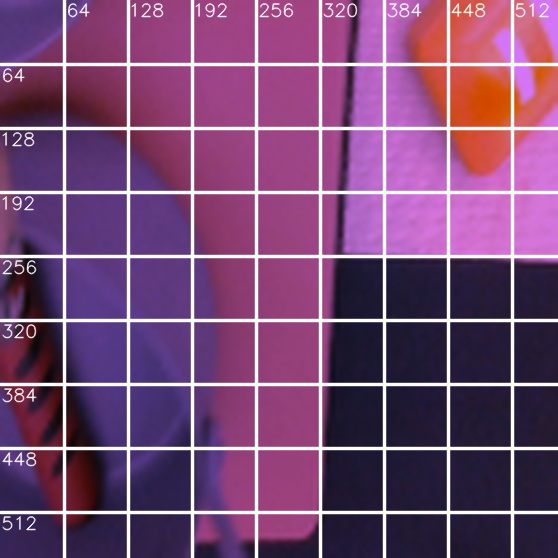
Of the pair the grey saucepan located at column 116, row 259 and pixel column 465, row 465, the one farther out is pixel column 465, row 465.
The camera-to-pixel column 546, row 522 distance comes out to thirty centimetres.
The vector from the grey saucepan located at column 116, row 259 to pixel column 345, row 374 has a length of fourteen centimetres.
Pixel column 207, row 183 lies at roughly nineteen centimetres from the camera.
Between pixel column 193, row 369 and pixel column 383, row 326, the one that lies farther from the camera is pixel column 383, row 326.
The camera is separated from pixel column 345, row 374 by twenty-seven centimetres.
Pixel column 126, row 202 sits sixteen centimetres from the camera.
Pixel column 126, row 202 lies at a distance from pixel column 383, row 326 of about fourteen centimetres.
